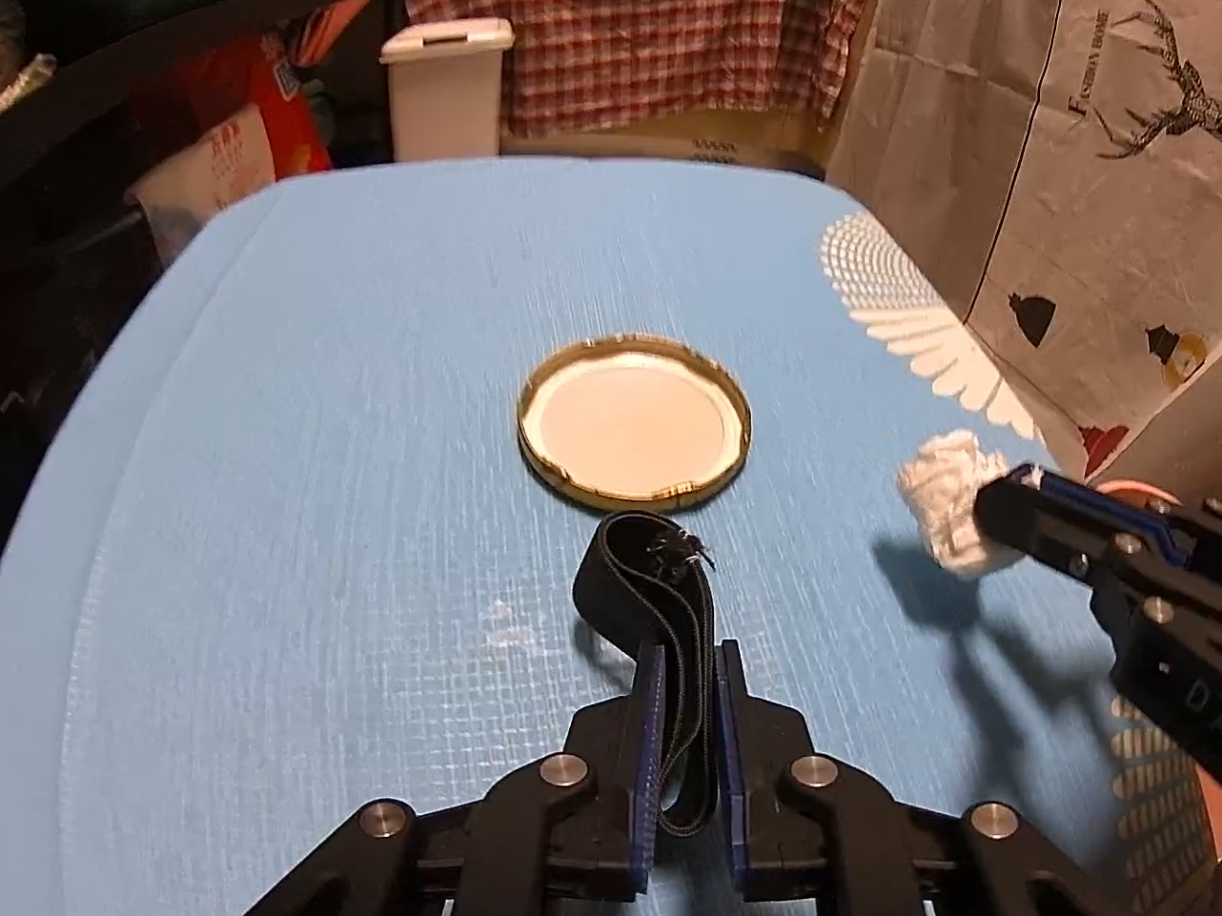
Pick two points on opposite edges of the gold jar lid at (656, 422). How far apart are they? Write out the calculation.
Physical size ≈ 8.0 cm
Opposite edges: (517, 417), (750, 426)
Apparent size = sqrt((750 - 517)^2 + (426 - 417)^2) = 233 px
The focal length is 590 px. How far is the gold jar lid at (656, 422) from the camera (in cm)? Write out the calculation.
Distance = focal length * physical size / apparent size = 590 * 8.0 / 233 = 20.3 cm
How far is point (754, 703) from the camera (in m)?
0.10
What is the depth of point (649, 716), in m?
0.09
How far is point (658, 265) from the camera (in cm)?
26.9
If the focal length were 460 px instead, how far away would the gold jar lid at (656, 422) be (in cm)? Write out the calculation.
Distance = focal length * physical size / apparent size = 460 * 8.0 / 233 = 15.8 cm
